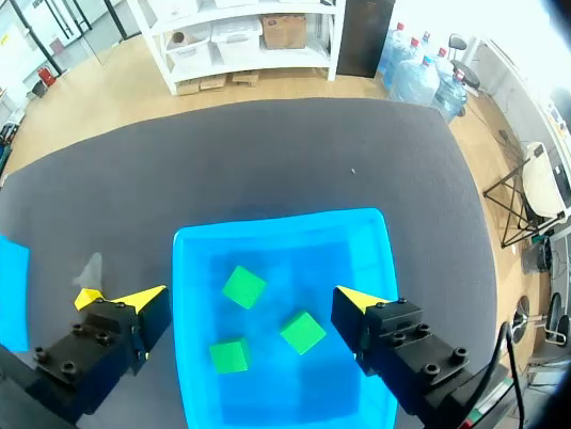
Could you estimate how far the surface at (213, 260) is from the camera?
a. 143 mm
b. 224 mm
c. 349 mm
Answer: b.
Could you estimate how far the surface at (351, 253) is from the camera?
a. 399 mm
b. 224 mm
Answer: b.
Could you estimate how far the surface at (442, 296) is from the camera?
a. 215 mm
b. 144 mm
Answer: a.
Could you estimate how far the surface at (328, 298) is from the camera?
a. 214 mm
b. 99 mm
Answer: a.
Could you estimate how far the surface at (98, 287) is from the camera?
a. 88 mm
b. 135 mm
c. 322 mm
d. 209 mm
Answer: d.
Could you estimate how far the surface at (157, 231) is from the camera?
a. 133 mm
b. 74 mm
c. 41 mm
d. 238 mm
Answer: d.
